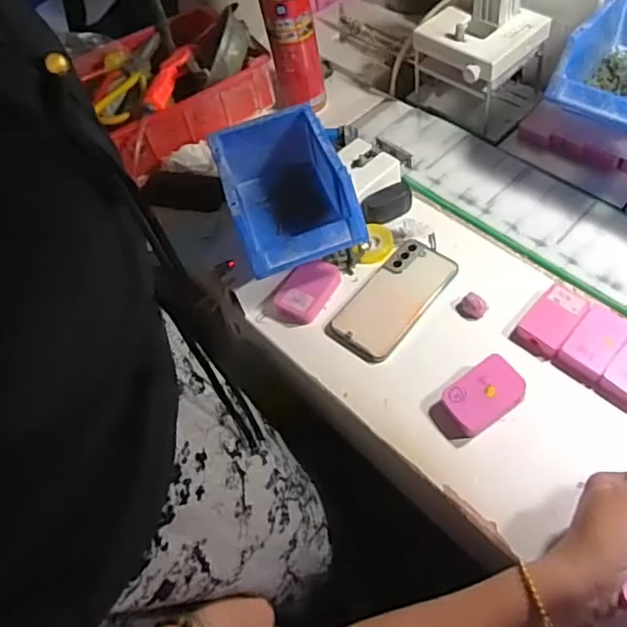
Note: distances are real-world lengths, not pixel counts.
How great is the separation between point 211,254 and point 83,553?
39.9 cm

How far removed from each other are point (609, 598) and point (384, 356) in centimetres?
27.6

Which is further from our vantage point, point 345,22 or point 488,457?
point 345,22

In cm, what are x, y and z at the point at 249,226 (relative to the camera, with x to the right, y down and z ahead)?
(-7.0, -9.8, 63.8)

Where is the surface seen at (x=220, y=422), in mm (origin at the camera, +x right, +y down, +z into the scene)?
(-68, 80, 449)

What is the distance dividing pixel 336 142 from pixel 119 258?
509 millimetres

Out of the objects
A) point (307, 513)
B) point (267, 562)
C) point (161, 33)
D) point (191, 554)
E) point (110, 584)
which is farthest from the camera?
point (161, 33)

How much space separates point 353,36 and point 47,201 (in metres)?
0.782

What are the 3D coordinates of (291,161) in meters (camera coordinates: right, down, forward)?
(-0.024, -0.173, 0.640)

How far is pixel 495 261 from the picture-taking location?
24.46 inches

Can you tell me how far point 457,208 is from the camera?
65.0cm

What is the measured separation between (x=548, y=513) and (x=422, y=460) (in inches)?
4.46

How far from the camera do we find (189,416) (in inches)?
16.52

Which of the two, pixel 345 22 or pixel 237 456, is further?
pixel 345 22

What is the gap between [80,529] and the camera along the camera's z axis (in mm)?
333

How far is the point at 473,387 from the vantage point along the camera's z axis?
51.8 cm

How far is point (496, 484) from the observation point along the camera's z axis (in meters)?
0.499

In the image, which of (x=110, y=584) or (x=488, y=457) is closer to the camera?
(x=110, y=584)

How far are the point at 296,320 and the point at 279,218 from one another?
0.116m

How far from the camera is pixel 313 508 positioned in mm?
574

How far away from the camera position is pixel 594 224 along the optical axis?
2.001ft

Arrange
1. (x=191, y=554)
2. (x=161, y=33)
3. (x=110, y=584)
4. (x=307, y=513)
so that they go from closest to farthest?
(x=110, y=584)
(x=191, y=554)
(x=307, y=513)
(x=161, y=33)

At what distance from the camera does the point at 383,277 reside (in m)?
0.619
